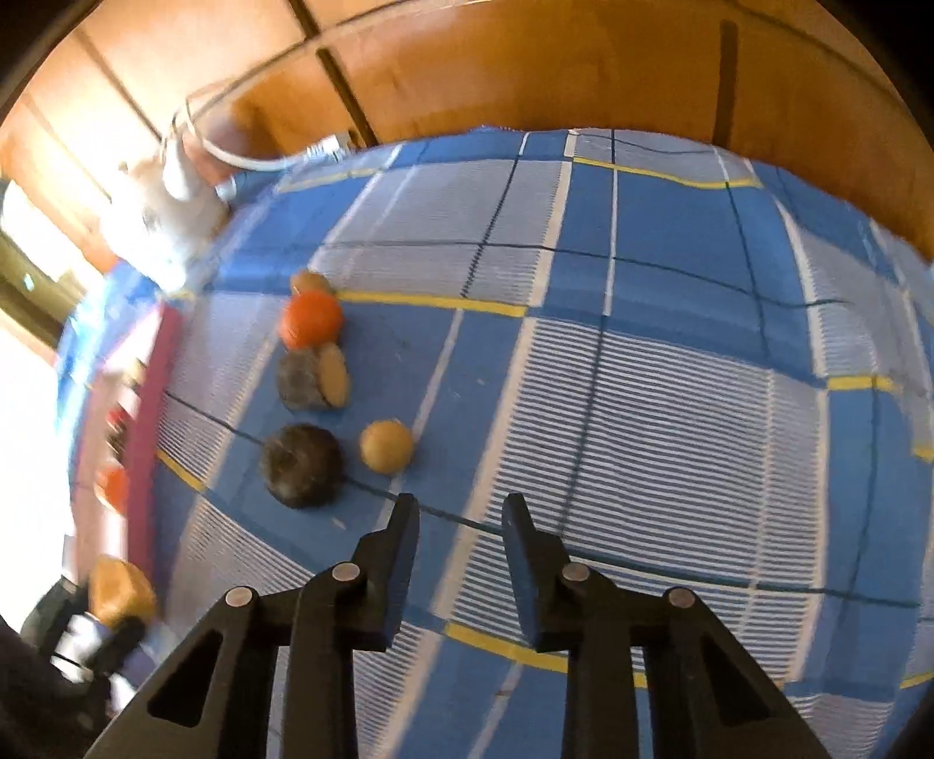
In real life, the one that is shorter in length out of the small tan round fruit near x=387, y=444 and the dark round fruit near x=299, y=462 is the small tan round fruit.
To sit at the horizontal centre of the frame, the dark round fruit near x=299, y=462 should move right.
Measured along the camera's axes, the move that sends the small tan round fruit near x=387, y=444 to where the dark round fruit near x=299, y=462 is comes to 4.4 cm left, 1.0 cm down and 0.3 cm forward.
